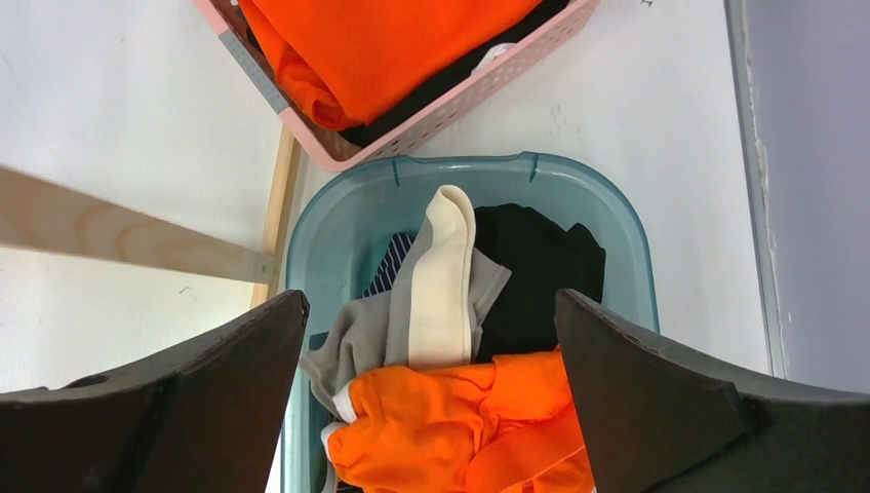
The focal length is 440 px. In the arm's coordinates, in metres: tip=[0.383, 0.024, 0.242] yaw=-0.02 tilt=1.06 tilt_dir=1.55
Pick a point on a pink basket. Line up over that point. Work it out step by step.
Pink basket: at (333, 153)
Spot straight below the gripper: (428, 311)
Error right in the picture: about -0.070 m
Error up in the picture: about 0.117 m
Picture right, in the arm's axes = (cos(yaw), sin(yaw)) = (cos(-0.02), sin(-0.02)) = (1.000, -0.020)
Picture up, in the arm's axes = (-sin(yaw), cos(yaw)) = (0.020, 1.000)
Move = error right * picture right + error up * picture up = -0.070 * (1.000, -0.020) + 0.117 * (0.020, 1.000) = (-0.068, 0.118) m
Target = tip + move = (0.383, 0.024) + (-0.068, 0.118) = (0.315, 0.142) m
Length of the move = sqrt((-0.068)^2 + 0.118^2) = 0.136 m
Lined up to begin with (within 0.02 m)? 0.136 >= 0.02, so no
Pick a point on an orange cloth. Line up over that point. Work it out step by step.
Orange cloth: at (352, 50)
Spot straight below the gripper: (428, 311)
Error right in the picture: about -0.056 m
Error up in the picture: about 0.189 m
Picture right, in the arm's axes = (cos(yaw), sin(yaw)) = (cos(-0.02), sin(-0.02)) = (1.000, -0.020)
Picture up, in the arm's axes = (-sin(yaw), cos(yaw)) = (0.020, 1.000)
Move = error right * picture right + error up * picture up = -0.056 * (1.000, -0.020) + 0.189 * (0.020, 1.000) = (-0.052, 0.190) m
Target = tip + move = (0.383, 0.024) + (-0.052, 0.190) = (0.331, 0.214) m
Length of the move = sqrt((-0.052)^2 + 0.190^2) = 0.197 m
Lined up to begin with (within 0.02 m)? 0.197 >= 0.02, so no
